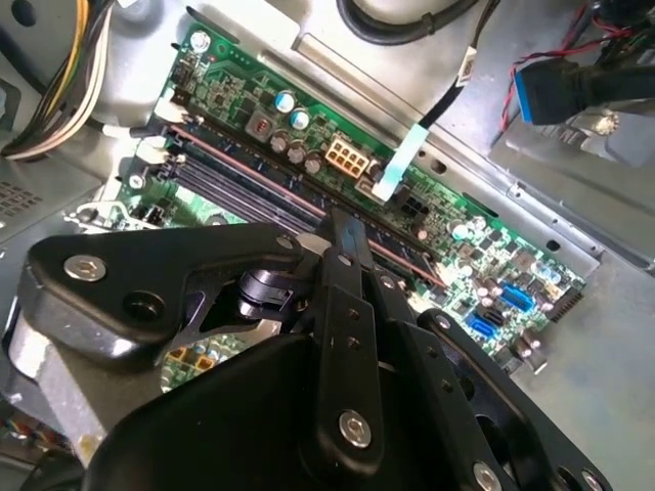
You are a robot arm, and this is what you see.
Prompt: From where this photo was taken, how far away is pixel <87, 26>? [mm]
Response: about 168 mm

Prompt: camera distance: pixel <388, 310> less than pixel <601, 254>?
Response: yes

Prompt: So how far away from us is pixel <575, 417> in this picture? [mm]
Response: about 203 mm

